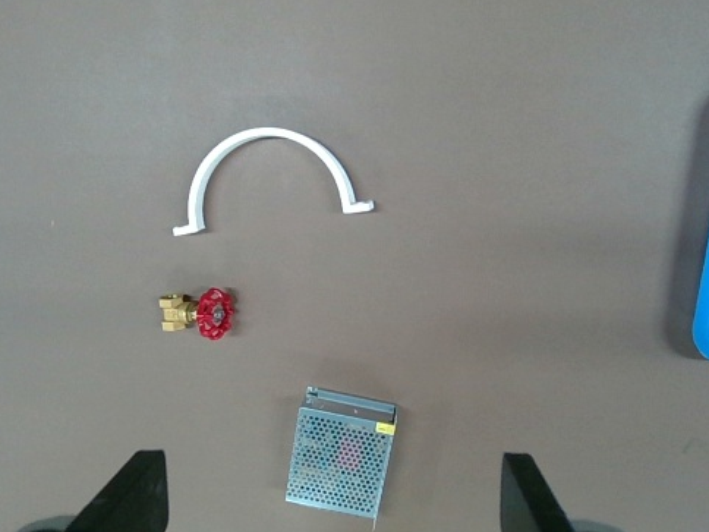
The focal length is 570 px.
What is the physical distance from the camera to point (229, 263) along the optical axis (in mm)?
592

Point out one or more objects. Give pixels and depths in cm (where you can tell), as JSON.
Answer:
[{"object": "white curved clip", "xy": [271, 134], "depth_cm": 54.7}, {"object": "mesh box", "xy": [343, 452]}, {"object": "red valve", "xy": [201, 311], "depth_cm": 56.0}]

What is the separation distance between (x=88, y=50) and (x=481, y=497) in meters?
0.615

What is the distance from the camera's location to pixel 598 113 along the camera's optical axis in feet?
1.727

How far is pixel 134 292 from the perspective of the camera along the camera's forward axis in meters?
0.610

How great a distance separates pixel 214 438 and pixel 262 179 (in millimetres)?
291

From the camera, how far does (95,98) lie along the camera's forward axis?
57.6 cm

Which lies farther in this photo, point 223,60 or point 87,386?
point 87,386

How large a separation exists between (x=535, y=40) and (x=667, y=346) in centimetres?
32.7

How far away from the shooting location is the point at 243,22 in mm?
548

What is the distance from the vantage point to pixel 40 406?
64.6 centimetres

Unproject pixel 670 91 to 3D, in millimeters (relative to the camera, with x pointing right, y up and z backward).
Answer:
(292, 162, -516)

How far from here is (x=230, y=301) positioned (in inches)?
23.22

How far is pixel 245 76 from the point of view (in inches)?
21.91

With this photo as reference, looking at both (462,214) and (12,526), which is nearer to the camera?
(462,214)

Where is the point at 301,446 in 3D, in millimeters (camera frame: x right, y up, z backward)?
(-55, -185, -584)

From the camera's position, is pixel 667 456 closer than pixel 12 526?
Yes

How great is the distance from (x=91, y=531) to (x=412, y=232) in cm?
47.1
